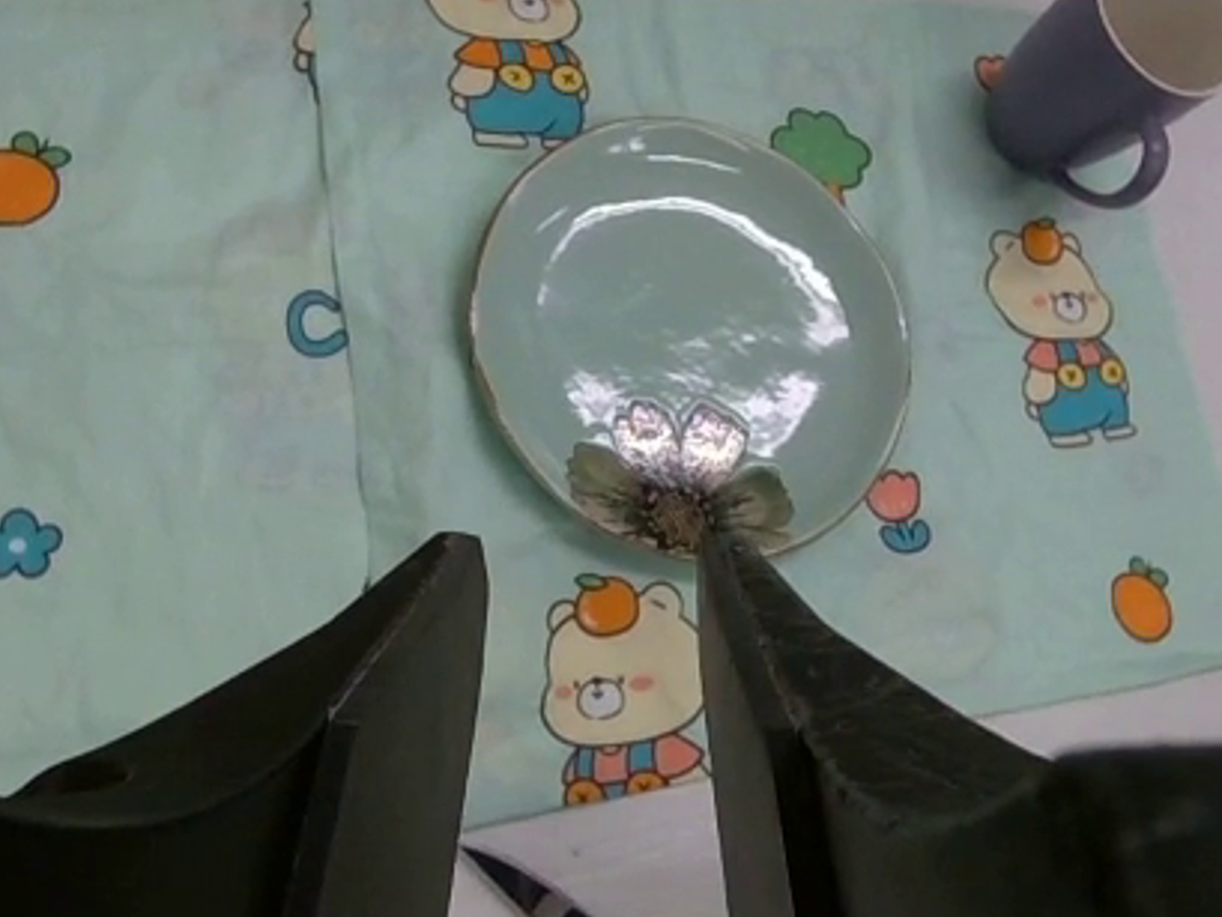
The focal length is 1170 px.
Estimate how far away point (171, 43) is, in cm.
46.8
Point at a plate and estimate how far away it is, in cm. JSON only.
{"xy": [691, 350], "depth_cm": 50.7}
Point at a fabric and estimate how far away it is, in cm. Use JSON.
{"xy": [1044, 545], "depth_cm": 54.3}
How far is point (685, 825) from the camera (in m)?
0.452
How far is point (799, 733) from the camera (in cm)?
8.2
